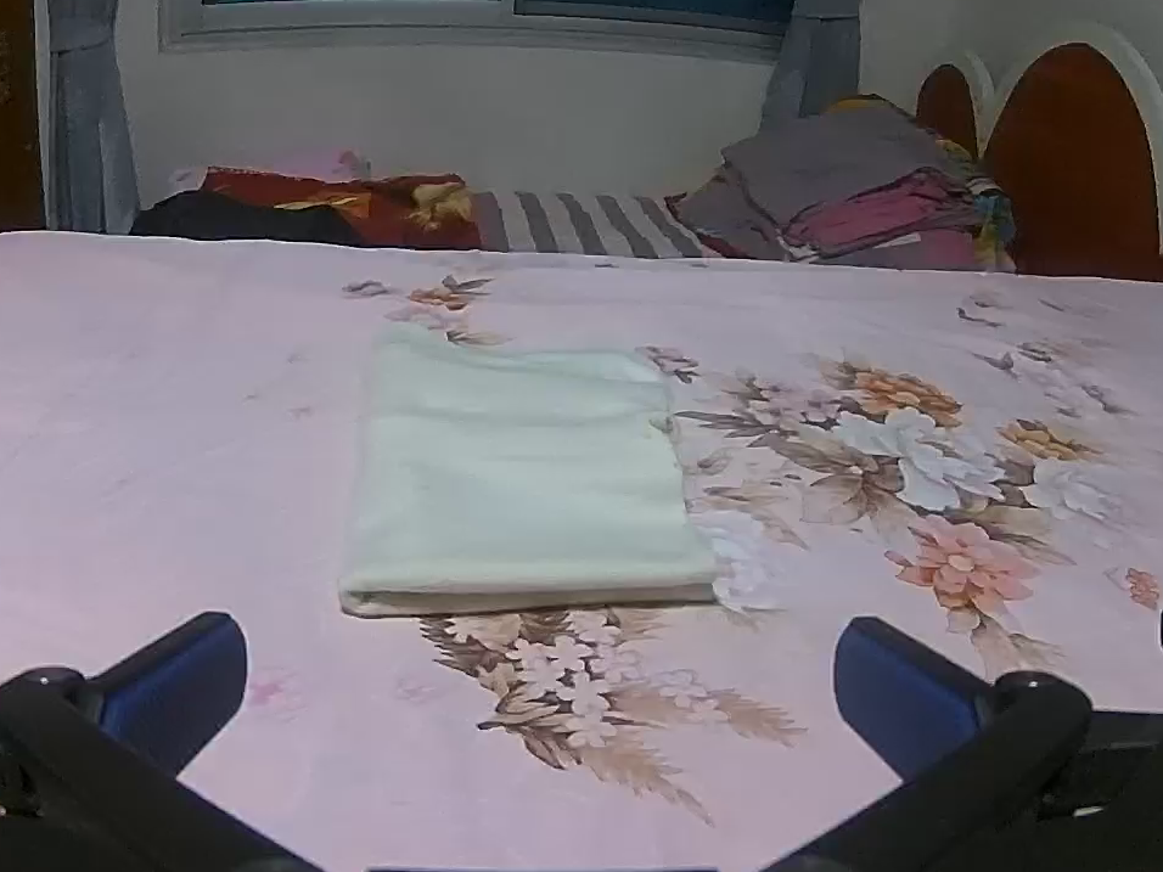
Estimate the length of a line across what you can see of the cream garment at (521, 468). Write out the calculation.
Real span ≈ 17.2 cm
Edges: (358, 468), (681, 468)
Apparent span = 681 - 358 = 323 px
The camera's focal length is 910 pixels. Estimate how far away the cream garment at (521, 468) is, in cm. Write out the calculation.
Depth = focal length · real span / apparent span = 910 · 17.2 / 323 = 48.5 cm
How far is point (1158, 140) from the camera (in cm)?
138.4
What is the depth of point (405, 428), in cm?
49.6
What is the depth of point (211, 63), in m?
2.060
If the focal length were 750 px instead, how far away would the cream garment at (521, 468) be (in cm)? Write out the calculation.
Depth = focal length · real span / apparent span = 750 · 17.2 / 323 = 39.9 cm
